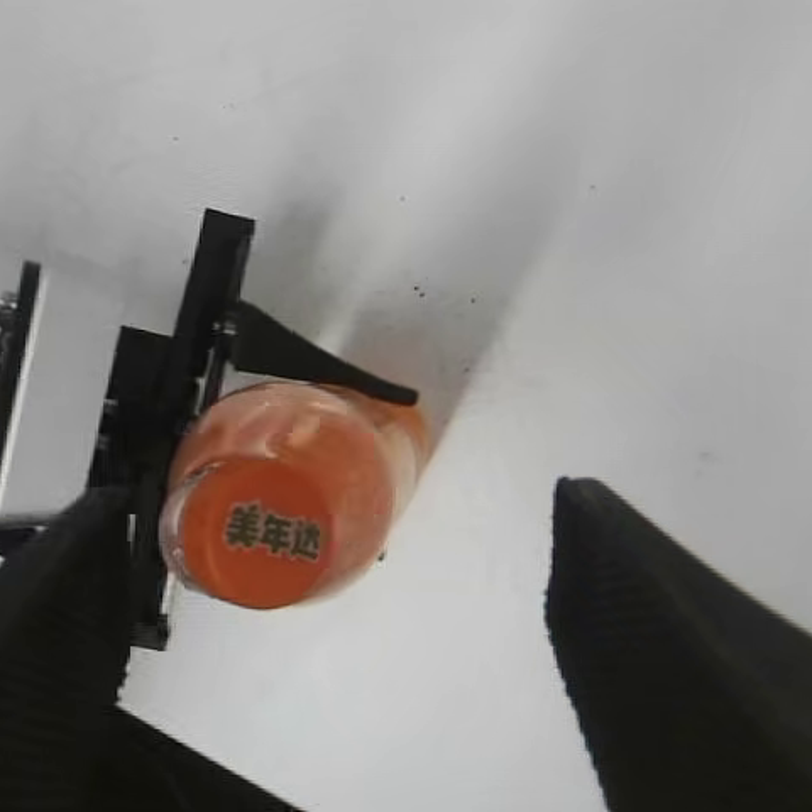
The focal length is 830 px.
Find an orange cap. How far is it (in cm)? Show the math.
Pixel: (254, 523)
Edge pixels: (178, 533), (330, 533)
Apparent span = 330 − 178 = 152 px
True span ≈ 3.0 cm
Distance = focal length × true span / apparent span = 830 × 3.0 / 152 = 16.4 cm
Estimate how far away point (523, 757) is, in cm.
38.5
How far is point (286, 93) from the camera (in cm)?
40.9
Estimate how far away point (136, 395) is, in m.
0.267
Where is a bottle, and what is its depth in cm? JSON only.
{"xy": [296, 474], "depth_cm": 16.6}
